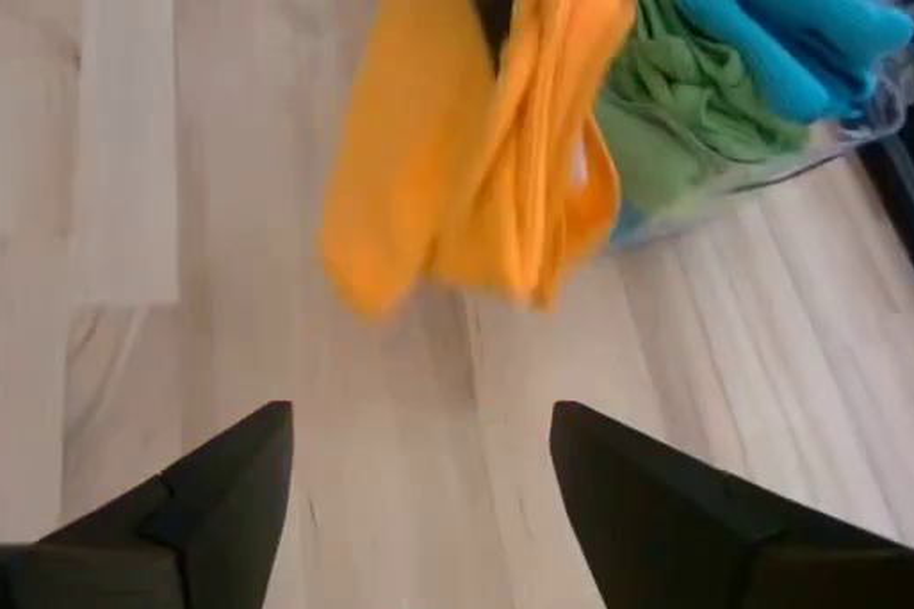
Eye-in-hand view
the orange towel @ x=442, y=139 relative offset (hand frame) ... Right: 9 millimeters, up: 46 millimeters and forward: 90 millimeters.
